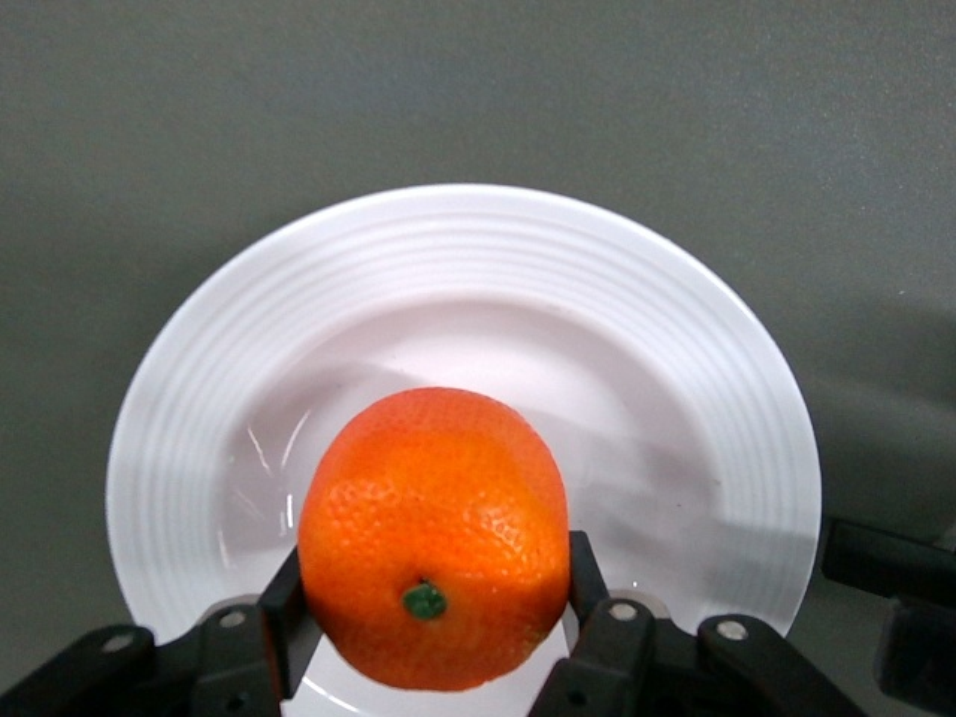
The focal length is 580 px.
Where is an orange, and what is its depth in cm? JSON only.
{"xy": [433, 538], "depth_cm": 11.7}
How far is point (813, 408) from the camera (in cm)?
20.4
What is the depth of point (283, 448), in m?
0.186
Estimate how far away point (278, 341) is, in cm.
16.9
